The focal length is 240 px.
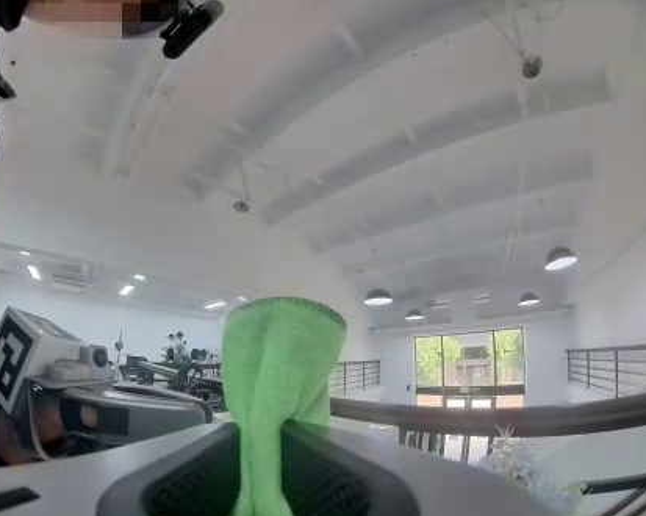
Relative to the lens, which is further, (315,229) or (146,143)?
(315,229)

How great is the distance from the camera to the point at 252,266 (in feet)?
12.940

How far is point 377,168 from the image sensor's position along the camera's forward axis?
3382 millimetres

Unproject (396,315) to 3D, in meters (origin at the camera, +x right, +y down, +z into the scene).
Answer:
(2.075, 1.514, 6.530)

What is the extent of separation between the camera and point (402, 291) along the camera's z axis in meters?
6.382

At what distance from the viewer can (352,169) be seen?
11.612 ft

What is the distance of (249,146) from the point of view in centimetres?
279.5

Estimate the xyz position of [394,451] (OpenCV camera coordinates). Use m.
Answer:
(0.030, 0.065, 0.068)

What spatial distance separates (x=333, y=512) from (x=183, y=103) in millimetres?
2998

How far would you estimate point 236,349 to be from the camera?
99 mm

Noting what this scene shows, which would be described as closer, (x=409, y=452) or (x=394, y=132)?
(x=409, y=452)

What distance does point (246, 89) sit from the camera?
2172 millimetres

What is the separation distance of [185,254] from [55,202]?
193.9 cm

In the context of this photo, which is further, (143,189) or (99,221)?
(143,189)

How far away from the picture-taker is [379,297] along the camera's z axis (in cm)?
421.9

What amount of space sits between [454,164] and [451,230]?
148.3cm

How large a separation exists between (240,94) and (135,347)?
4.769 metres
